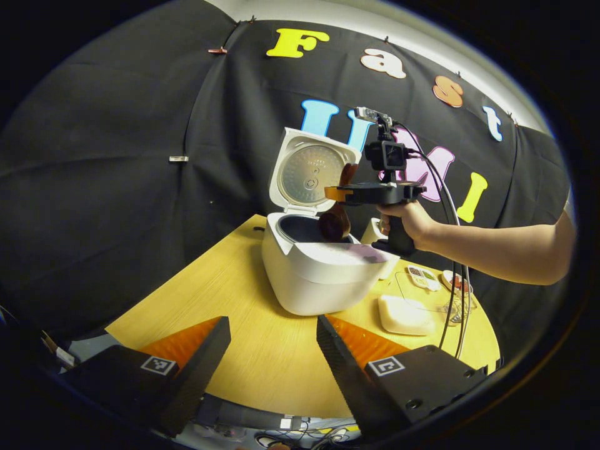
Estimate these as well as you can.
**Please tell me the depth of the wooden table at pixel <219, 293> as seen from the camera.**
39.7 cm.

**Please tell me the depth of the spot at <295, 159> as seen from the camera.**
49.1 cm.

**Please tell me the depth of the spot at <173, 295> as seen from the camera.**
33.9 cm.

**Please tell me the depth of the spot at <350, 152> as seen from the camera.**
51.2 cm.

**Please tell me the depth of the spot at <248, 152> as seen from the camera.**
79.5 cm.

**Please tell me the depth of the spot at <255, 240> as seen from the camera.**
67.7 cm.

